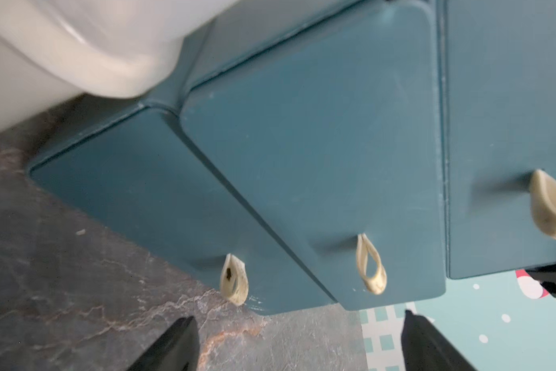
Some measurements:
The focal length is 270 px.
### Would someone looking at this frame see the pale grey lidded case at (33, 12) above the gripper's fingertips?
yes

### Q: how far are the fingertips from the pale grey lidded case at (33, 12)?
approx 106 mm

